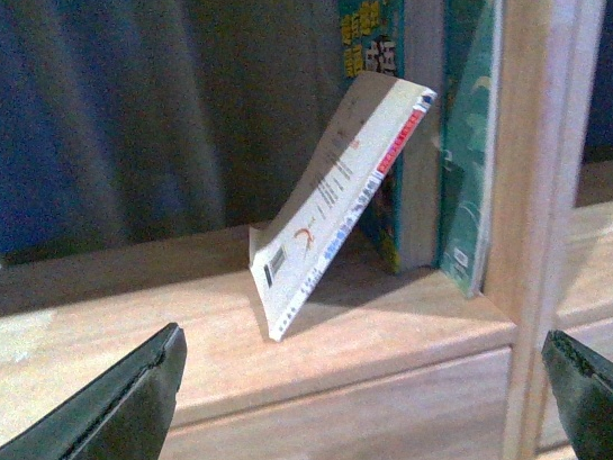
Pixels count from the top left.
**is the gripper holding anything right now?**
no, nothing between the fingers

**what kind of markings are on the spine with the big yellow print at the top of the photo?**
it has large yellow characters that look like chinese writing on a dark background.

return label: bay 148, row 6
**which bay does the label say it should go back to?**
bay 148

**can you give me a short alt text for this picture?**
a pale book leans at an angle against upright teal books on a light wooden shelf, with black gripper fingers in the lower corners.

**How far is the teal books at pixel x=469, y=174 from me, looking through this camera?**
33.3 cm

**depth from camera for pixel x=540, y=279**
30.9 cm

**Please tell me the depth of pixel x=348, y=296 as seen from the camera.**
38.2 cm

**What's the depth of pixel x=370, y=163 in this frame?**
30.1 cm

